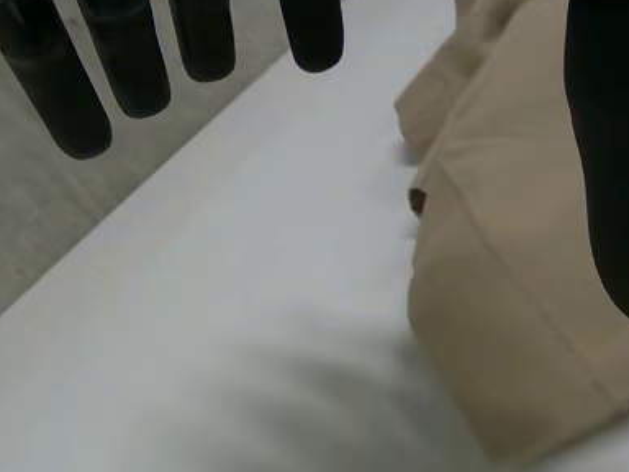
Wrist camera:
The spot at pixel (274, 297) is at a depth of 13.1 inches.
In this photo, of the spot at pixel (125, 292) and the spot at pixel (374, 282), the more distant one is the spot at pixel (125, 292).
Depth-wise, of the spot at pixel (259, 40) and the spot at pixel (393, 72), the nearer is the spot at pixel (393, 72).
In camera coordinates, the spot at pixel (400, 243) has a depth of 12.2 inches.
